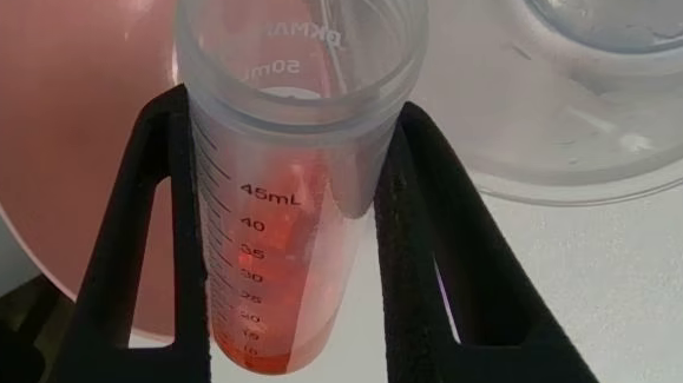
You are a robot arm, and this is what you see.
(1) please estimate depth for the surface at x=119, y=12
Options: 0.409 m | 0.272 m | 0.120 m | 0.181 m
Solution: 0.272 m
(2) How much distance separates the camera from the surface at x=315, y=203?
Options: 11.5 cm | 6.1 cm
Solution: 11.5 cm
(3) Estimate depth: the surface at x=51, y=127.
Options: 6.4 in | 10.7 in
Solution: 10.7 in
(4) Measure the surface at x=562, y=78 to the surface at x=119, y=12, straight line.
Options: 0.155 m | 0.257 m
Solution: 0.155 m
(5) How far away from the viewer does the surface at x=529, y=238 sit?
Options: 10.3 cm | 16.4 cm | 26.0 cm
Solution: 26.0 cm
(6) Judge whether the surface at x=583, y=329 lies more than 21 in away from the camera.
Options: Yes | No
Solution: No
